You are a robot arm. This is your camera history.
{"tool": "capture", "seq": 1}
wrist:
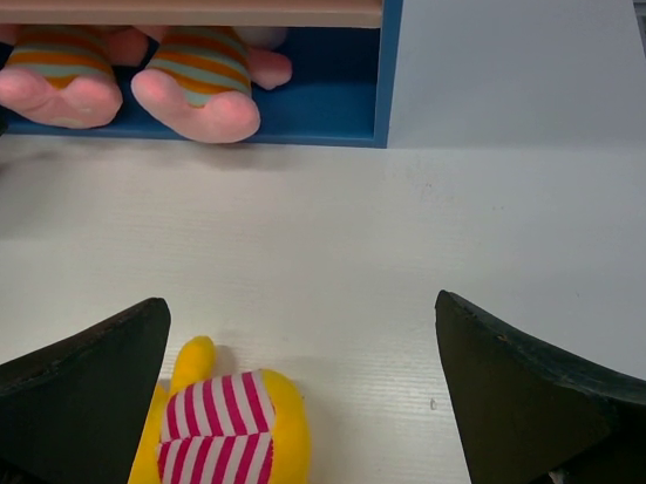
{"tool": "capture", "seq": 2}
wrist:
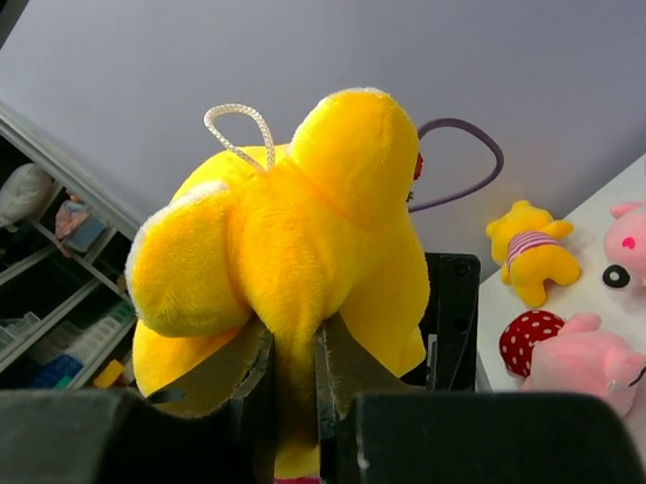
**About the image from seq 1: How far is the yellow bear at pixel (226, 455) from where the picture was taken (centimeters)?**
24.2 centimetres

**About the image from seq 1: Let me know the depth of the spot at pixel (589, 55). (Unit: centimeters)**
43.3 centimetres

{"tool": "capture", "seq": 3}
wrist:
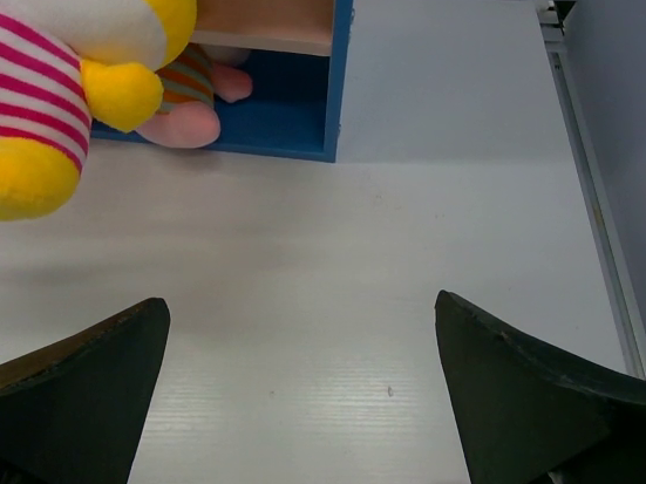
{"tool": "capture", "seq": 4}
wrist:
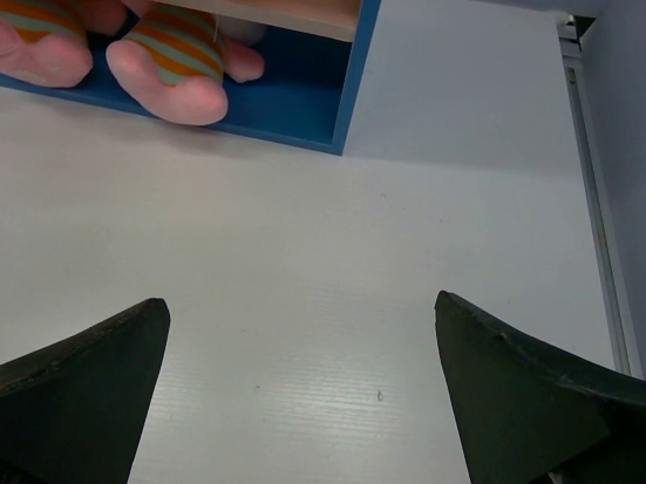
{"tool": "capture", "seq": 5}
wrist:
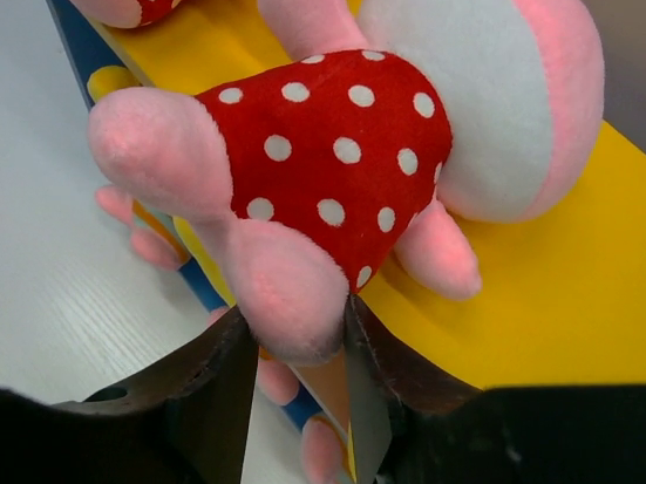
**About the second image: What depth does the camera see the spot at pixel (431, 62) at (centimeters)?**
74.4 centimetres

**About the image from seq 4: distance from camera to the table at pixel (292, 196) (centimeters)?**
40.7 centimetres

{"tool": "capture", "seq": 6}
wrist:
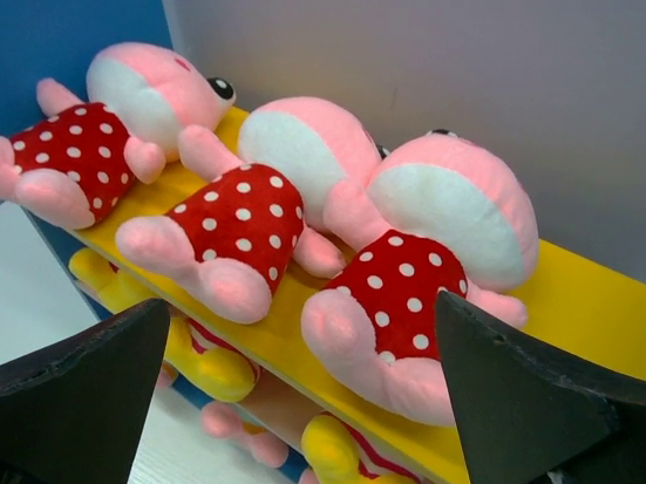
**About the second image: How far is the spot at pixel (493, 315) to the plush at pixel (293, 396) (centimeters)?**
74.3 centimetres

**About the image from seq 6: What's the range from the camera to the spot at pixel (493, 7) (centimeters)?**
30.1 centimetres

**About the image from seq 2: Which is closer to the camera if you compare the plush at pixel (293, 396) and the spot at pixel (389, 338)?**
the plush at pixel (293, 396)

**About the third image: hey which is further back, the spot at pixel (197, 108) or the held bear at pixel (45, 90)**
the spot at pixel (197, 108)

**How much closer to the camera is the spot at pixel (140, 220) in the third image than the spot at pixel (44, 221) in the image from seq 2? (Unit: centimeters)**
200.2 centimetres

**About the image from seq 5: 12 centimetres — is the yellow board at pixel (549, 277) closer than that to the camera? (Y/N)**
N

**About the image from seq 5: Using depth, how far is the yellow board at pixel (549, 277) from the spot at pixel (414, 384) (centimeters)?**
15.9 centimetres

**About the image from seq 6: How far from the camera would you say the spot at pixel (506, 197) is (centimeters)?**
27.1 centimetres

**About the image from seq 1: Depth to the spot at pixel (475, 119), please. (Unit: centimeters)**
41.2 centimetres

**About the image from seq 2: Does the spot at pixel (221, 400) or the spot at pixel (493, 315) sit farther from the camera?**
the spot at pixel (493, 315)

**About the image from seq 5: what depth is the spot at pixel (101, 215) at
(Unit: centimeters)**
48.3 centimetres

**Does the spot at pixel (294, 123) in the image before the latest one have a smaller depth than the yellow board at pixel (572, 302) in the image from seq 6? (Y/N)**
Y

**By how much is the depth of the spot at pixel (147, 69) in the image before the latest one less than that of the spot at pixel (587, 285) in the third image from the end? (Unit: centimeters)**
17.6 centimetres

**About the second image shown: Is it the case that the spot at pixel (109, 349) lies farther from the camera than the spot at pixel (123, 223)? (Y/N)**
Y

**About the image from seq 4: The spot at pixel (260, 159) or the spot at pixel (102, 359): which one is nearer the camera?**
the spot at pixel (102, 359)

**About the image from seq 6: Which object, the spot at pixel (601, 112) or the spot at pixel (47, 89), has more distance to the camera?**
the spot at pixel (47, 89)

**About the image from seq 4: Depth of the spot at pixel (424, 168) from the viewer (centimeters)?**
43.6 centimetres

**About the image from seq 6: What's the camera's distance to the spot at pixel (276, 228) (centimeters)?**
28.2 centimetres

